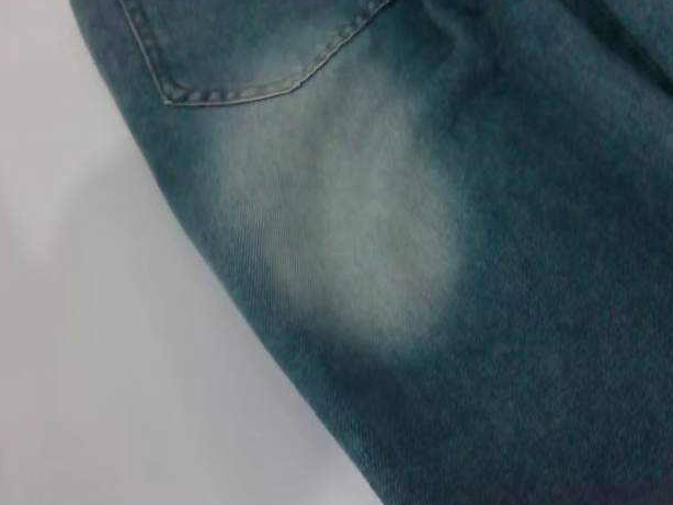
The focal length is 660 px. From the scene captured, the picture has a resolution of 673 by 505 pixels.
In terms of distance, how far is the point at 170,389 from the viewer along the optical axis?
10.00 inches

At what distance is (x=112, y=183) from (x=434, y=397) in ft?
0.569

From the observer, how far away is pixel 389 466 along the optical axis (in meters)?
0.221

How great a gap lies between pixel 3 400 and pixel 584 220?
23.7 centimetres

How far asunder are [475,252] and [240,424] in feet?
0.349

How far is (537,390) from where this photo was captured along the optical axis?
0.221 m

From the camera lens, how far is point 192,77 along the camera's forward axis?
31.3 centimetres

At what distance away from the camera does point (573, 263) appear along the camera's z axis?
9.22 inches

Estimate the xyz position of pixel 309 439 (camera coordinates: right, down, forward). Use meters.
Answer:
(-0.009, 0.066, 0.233)

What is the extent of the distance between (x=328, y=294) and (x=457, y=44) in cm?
11.8

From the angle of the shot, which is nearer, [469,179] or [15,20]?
[469,179]

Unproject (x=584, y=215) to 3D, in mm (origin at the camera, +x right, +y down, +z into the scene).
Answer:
(90, -13, 241)

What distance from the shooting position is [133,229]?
28.8cm

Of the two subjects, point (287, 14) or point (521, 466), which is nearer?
point (521, 466)

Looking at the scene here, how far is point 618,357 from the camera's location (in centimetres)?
21.8

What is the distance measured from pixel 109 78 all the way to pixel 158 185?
0.072 metres

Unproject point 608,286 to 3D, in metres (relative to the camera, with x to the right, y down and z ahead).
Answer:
(0.093, 0.012, 0.228)

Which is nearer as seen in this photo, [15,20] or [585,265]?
[585,265]

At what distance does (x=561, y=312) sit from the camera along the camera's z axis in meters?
0.228

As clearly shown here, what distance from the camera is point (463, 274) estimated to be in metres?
0.243

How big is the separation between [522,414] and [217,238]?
0.135 metres
